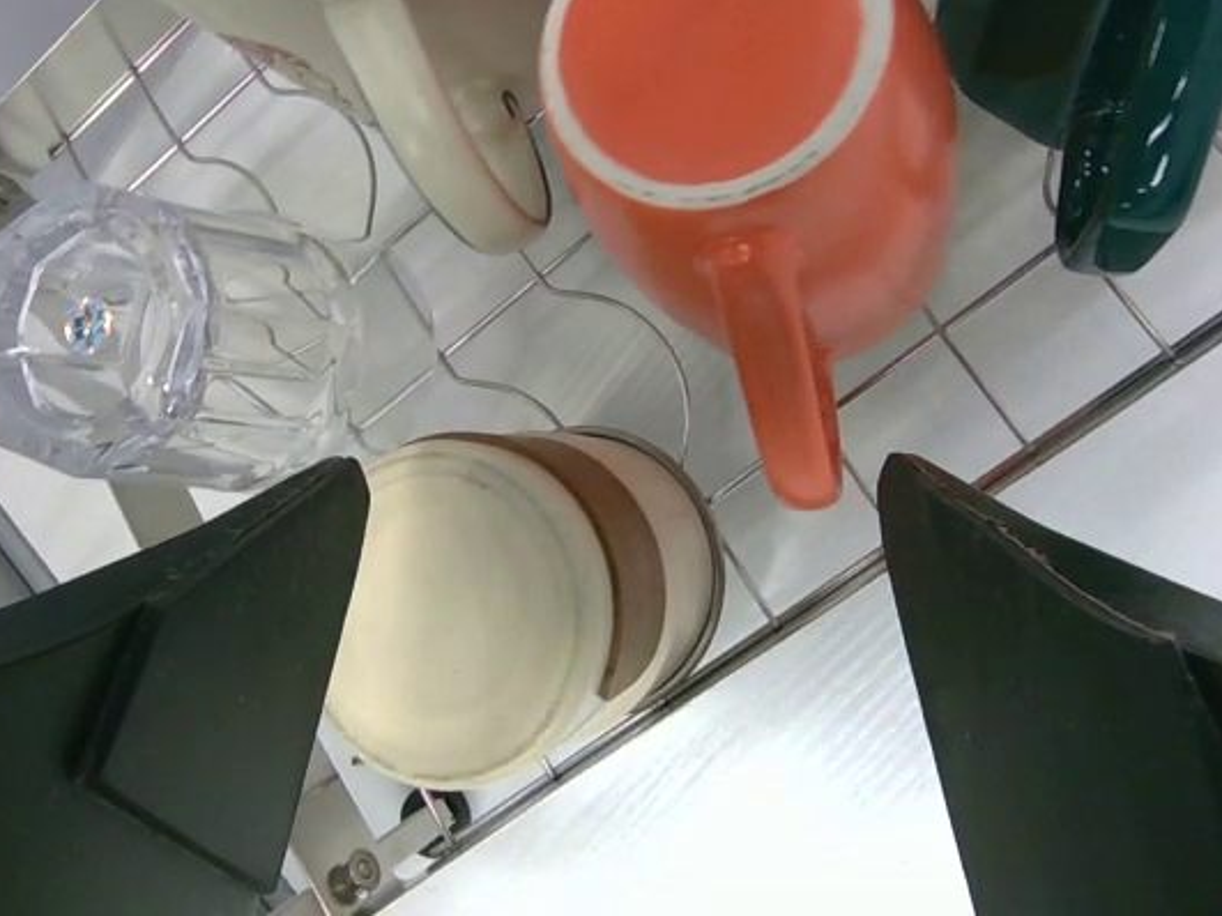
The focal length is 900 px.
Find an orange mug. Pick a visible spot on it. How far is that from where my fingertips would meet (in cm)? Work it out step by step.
Where the fingertips would meet: at (618, 481), depth ≈ 14.9 cm
Orange mug: at (746, 86), depth ≈ 13.9 cm
Ahead = object depth - fingertip depth = 13.9 - 14.9 = -1.0 cm
Right of the fingertips ≈ 2.0 cm
Down from the fingertips ≈ -6.2 cm
Straight-line distance = sqrt(ahead^2 + right^2 + down^2) = sqrt((-1.0)^2 + 2.0^2 + (-6.2)^2) = 6.6 cm
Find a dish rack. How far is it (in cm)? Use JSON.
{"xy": [143, 104], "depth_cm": 33.3}
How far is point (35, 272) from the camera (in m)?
0.206
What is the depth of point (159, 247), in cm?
19.7
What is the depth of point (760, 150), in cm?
13.8
